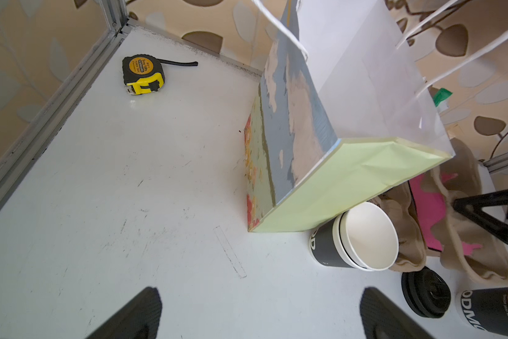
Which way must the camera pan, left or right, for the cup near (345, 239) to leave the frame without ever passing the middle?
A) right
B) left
B)
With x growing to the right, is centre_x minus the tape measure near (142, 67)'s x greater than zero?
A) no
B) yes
B)
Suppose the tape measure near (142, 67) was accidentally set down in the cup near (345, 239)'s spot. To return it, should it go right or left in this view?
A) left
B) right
A)
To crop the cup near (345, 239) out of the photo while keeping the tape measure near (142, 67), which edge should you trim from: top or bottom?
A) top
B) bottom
B)
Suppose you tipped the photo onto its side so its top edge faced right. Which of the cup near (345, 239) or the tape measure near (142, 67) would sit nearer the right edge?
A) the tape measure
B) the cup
A)
